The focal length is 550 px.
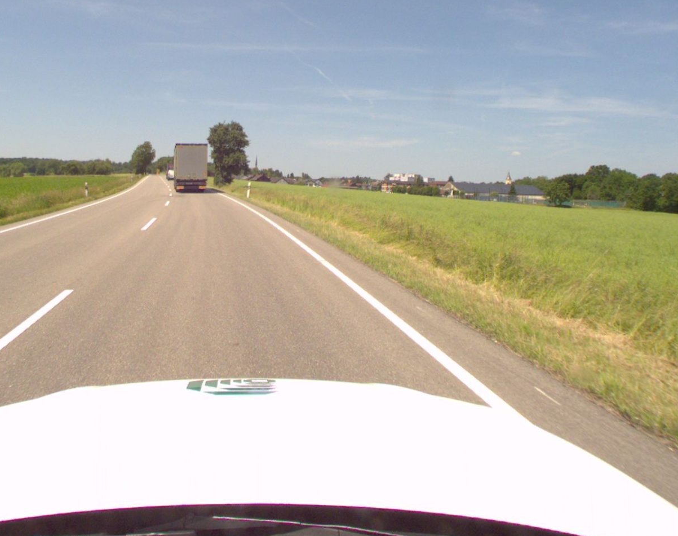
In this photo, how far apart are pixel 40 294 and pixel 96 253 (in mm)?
3620

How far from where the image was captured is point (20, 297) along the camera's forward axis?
21.1ft

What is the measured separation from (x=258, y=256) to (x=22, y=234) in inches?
290

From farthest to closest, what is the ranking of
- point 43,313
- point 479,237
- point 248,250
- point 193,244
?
point 479,237 > point 193,244 > point 248,250 > point 43,313

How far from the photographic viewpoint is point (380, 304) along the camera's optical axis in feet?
21.9

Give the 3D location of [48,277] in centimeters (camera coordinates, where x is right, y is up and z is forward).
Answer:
(-441, -21, 775)

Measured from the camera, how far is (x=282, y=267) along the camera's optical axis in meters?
9.02

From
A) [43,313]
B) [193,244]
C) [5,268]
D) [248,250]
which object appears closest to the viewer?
[43,313]

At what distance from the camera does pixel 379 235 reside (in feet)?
52.5

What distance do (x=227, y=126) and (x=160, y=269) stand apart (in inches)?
2796

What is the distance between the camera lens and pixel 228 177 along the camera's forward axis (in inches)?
2958

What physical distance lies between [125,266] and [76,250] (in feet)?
7.91

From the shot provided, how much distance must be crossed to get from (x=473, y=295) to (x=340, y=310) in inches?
86.2

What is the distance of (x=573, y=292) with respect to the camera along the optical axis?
849 cm

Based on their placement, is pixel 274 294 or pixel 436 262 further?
pixel 436 262

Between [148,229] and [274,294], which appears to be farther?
[148,229]

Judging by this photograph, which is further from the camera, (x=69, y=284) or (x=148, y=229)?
(x=148, y=229)

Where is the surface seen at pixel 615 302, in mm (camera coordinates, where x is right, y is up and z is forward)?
(3613, -374, 8598)

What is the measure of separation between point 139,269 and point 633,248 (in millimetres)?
14838

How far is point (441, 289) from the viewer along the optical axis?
770cm

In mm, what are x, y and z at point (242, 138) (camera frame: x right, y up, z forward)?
(-13903, 17951, 75027)

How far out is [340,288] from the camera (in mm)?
7480

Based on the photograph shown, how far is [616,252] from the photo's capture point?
54.7 ft
